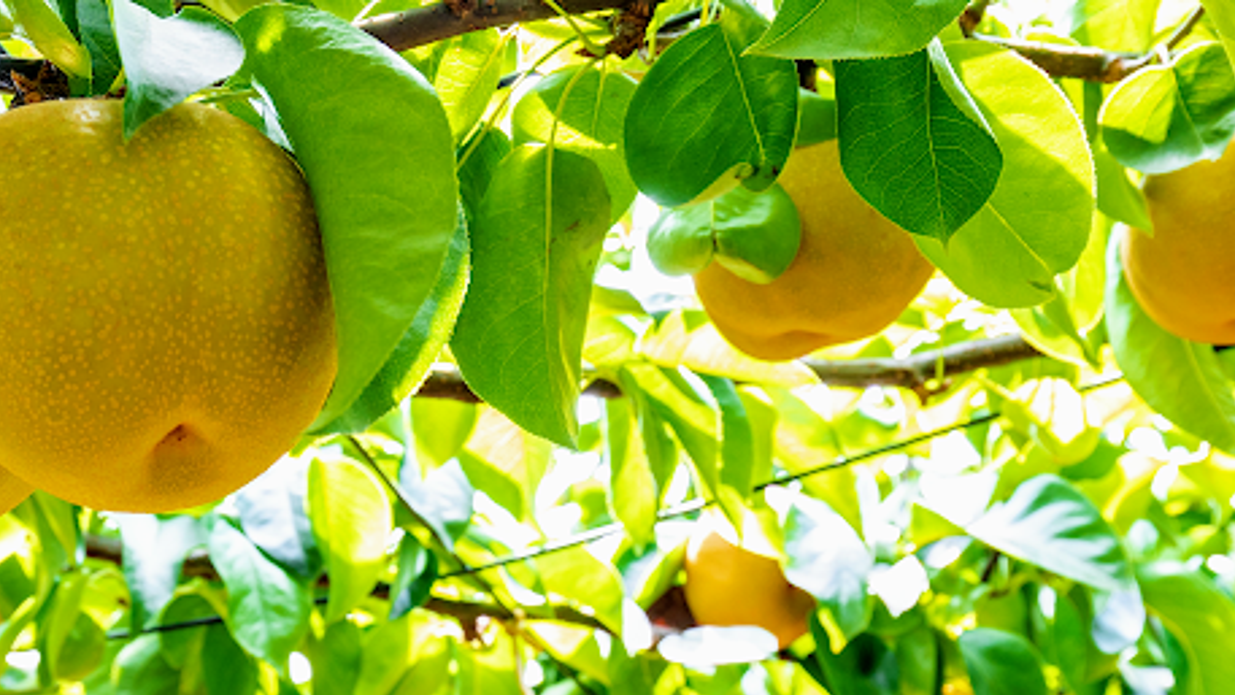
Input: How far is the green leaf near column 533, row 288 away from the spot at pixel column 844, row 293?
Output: I'd say 11.5cm.
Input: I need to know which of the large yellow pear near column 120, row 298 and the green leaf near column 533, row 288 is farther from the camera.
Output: The farther one is the green leaf.
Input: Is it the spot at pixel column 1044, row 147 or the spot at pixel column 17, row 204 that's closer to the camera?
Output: It's the spot at pixel column 17, row 204.
